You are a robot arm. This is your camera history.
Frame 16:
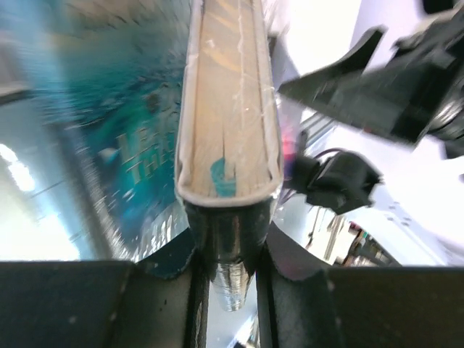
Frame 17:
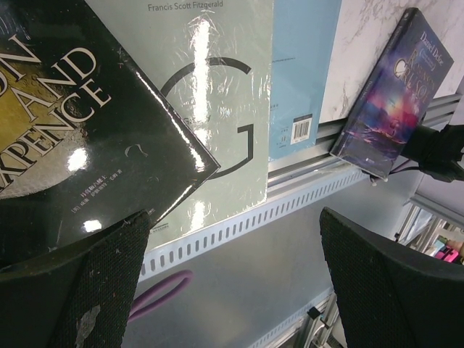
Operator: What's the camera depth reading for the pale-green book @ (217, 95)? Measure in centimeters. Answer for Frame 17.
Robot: 22.4
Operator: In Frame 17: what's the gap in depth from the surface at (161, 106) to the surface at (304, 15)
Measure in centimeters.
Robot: 7.3
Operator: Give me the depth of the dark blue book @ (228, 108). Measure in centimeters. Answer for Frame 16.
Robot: 6.0
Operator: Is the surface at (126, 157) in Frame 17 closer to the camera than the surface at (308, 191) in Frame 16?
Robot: yep
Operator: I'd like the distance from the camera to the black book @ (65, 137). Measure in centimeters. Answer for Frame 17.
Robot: 16.6
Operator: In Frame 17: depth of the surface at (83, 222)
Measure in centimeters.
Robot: 19.7
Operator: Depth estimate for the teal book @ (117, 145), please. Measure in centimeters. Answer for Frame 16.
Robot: 16.3
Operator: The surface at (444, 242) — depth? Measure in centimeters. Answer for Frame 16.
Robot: 67.7
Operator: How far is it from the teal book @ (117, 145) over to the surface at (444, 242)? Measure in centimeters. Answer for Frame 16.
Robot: 78.8
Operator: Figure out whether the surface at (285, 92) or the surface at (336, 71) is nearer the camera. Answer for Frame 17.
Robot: surface at (285, 92)
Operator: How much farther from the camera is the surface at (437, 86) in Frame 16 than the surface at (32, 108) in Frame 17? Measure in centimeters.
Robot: 3.9
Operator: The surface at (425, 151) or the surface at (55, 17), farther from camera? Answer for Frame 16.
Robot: surface at (425, 151)
